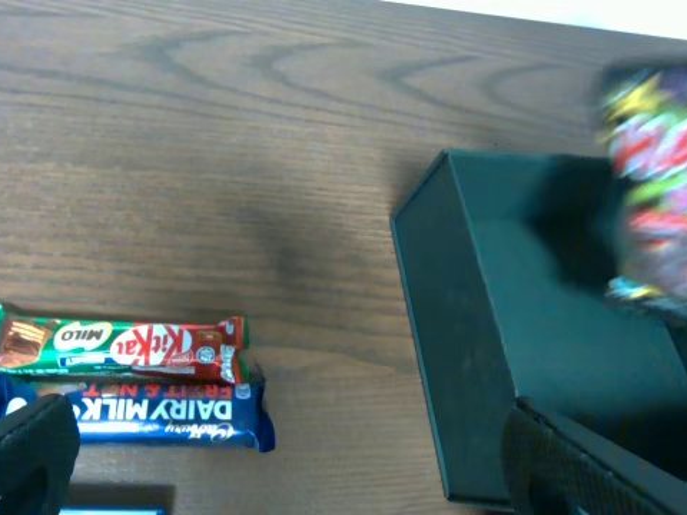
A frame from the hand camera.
### If a person nudged the KitKat bar at [35, 344] into line with the gripper, toward which side of the image would they nudge it?
Right.

### Quick one: left or right to back the gripper off from the blue-wrapped chocolate bar at [159, 414]?
Right.

### Would the fingertips end up beyond the KitKat bar at [35, 344] if the gripper moved forward exactly 9 in? True or false?
True.

